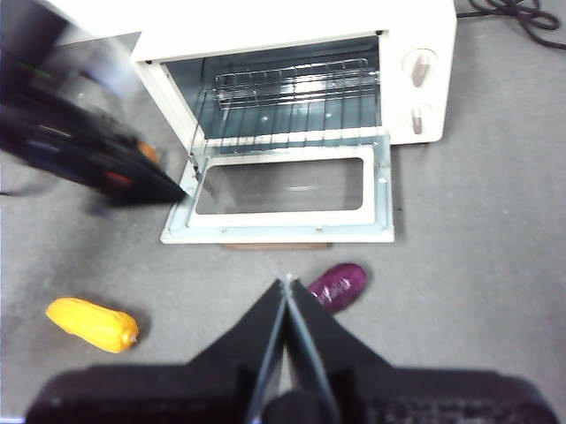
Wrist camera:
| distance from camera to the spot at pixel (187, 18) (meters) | 0.484 |
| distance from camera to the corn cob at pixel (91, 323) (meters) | 0.460 |
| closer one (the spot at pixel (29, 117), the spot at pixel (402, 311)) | spot at pixel (29, 117) |
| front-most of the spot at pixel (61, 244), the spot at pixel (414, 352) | spot at pixel (414, 352) |
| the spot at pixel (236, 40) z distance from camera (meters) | 0.436 |
